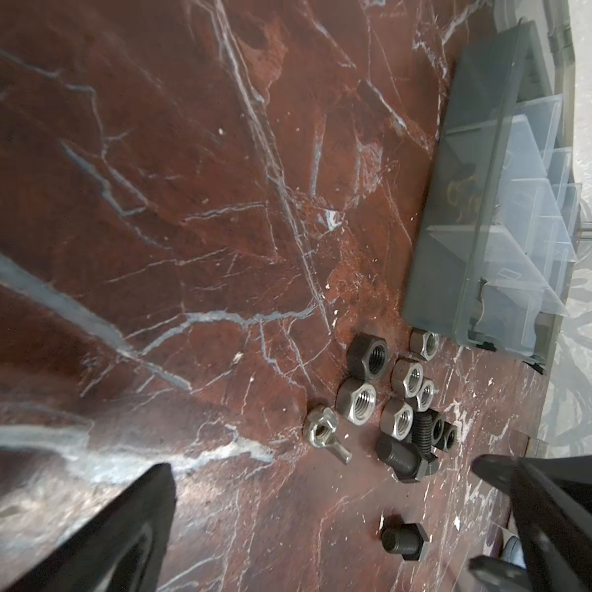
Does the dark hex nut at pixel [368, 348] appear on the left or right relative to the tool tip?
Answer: right
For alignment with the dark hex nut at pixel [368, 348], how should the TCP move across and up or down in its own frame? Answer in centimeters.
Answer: right by 1.5 centimeters; down by 2.4 centimeters
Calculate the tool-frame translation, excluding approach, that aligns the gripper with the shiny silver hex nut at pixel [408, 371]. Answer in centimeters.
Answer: right by 4.6 centimeters; down by 6.1 centimeters
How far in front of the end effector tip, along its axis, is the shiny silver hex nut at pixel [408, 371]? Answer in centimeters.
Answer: 12.4 centimeters
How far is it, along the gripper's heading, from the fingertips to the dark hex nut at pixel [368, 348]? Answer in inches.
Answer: 3.8 inches
